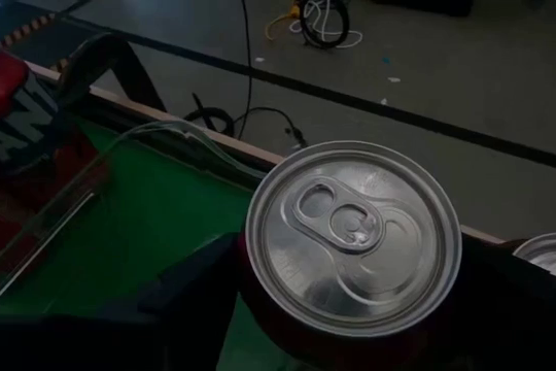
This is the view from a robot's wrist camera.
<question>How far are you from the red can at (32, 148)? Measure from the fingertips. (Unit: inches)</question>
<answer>8.7</answer>
